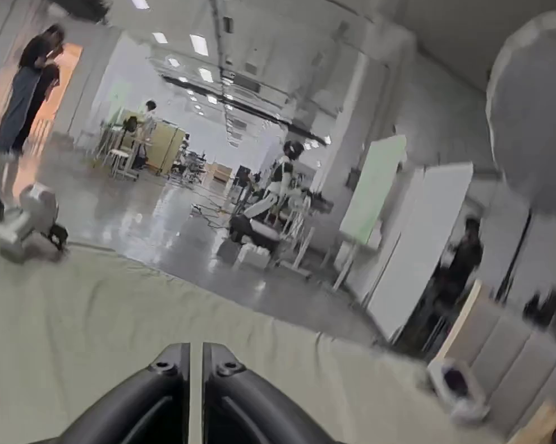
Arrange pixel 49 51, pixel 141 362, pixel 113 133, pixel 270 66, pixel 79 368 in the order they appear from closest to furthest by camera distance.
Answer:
pixel 79 368 < pixel 141 362 < pixel 49 51 < pixel 113 133 < pixel 270 66

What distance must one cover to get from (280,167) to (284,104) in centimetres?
354.3

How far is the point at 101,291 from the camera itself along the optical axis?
2.105ft

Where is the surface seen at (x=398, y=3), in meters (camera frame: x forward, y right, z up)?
(4.033, 2.062, 3.265)

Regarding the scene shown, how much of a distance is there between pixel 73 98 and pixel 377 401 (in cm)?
742.8

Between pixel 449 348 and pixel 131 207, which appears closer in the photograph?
pixel 449 348

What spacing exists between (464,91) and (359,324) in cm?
636.3

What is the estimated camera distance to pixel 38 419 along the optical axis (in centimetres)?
26.6

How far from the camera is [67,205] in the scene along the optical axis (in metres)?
2.569

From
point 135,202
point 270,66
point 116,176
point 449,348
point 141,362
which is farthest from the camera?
point 270,66

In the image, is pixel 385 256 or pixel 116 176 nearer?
pixel 385 256

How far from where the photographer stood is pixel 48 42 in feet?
8.337

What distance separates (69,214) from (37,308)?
7.804 feet

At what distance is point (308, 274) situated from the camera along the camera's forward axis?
4.098 meters

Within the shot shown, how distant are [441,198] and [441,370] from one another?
2406 mm

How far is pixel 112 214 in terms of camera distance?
9.801 feet

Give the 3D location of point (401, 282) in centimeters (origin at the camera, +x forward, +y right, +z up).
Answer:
(317.5, 129.7, -62.0)

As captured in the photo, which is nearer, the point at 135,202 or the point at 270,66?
the point at 135,202

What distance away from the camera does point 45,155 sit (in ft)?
13.077

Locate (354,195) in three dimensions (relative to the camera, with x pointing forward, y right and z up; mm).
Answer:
(4792, 1174, 382)

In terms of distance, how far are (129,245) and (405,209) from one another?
3.118 meters

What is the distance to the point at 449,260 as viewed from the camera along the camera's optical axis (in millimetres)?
4209

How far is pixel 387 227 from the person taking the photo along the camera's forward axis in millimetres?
4086
